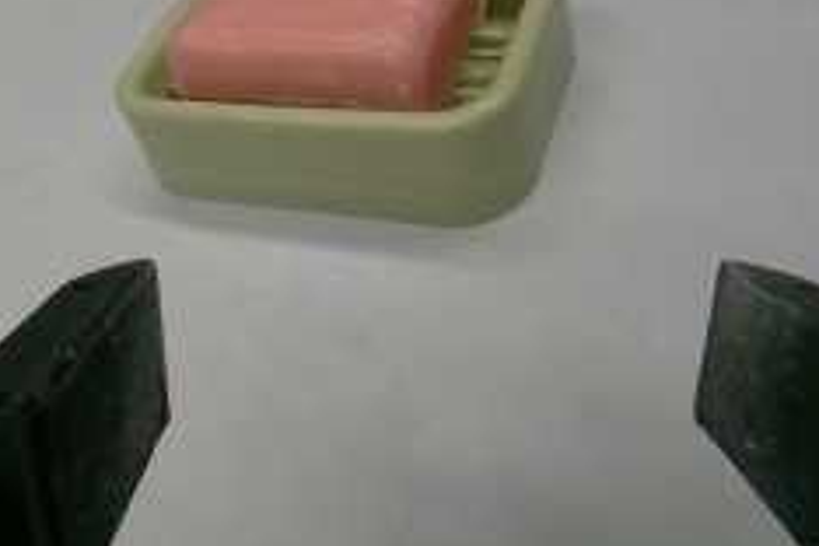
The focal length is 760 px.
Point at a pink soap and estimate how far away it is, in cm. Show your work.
Pixel: (327, 26)
Endpoints: (183, 26), (470, 26)
Span in pixels = 470 − 183 = 287 px
Real span ≈ 7.9 cm
Depth = focal length × real span ÷ span in pixels = 760 × 7.9 ÷ 287 = 20.9 cm
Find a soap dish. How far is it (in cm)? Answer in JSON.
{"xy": [428, 166], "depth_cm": 18.7}
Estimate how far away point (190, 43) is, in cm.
20.7
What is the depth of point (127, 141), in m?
0.26
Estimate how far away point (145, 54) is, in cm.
23.1
